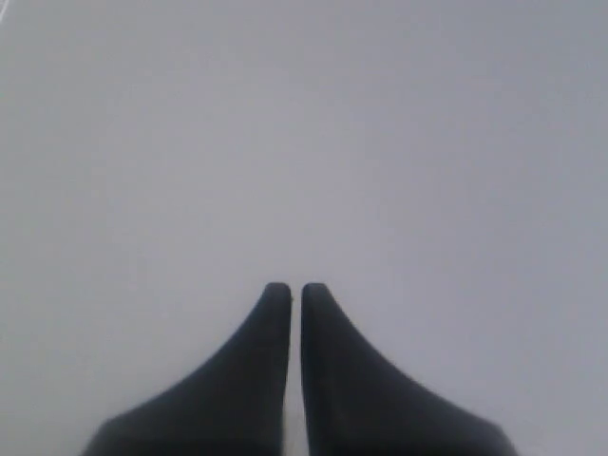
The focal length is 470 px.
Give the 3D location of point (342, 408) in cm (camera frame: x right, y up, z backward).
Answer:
(0.5, -2.7, -6.2)

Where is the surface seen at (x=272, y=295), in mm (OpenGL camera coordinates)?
(-7, -21, -112)

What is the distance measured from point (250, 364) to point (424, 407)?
2.8 cm

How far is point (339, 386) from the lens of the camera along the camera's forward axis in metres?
0.070

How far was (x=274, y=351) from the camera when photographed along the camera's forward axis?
0.084 m

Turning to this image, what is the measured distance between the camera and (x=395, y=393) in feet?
0.220

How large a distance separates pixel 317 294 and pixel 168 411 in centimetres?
5.3

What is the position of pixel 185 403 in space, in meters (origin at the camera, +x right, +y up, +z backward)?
(-0.015, -0.026, -0.062)

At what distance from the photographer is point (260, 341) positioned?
0.085m

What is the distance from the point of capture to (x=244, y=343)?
0.084 meters

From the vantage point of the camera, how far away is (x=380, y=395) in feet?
0.218

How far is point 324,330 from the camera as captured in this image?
9.1cm

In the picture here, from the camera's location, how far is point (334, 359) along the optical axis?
3.11 inches

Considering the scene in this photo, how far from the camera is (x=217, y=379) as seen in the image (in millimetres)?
70
